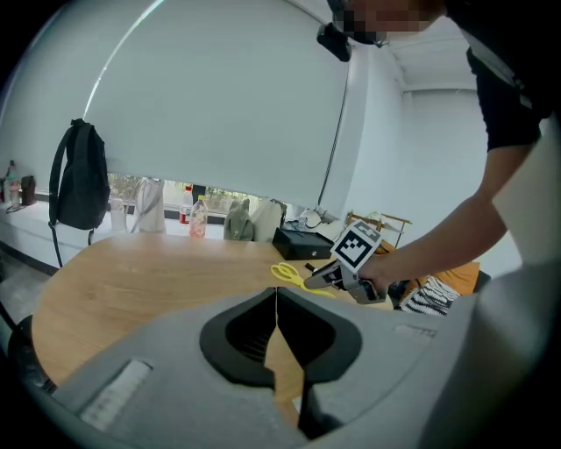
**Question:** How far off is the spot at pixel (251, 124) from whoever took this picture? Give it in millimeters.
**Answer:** 684 mm

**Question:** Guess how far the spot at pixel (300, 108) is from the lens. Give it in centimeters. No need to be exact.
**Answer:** 78 cm

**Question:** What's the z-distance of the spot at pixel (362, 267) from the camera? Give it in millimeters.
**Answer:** 219 mm

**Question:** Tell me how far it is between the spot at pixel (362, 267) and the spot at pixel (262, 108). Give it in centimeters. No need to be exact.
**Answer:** 96 cm

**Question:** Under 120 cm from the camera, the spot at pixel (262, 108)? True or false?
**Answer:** true

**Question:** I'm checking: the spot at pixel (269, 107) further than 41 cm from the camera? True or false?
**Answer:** true

